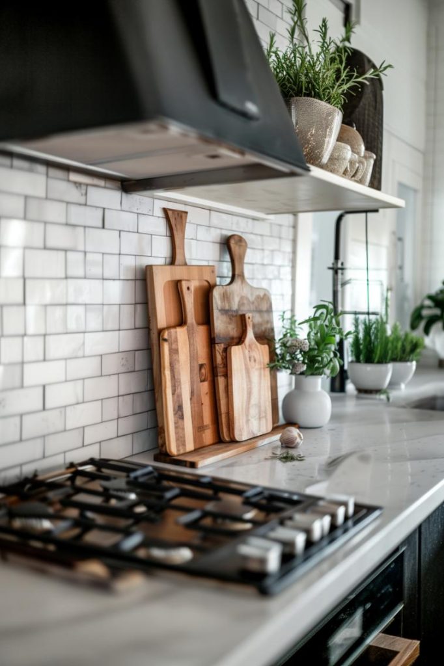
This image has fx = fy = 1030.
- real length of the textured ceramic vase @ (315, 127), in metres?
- That's around 0.152 m.
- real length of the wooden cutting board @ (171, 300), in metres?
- That's around 0.523 m.
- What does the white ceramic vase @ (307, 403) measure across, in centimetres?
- Close to 12.1 cm.
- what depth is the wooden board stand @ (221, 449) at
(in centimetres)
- About 227.0 cm.
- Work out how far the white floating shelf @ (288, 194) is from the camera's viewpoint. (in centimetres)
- 234.9 cm from the camera.
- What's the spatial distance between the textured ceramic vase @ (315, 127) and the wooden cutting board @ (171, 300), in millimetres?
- 499 mm
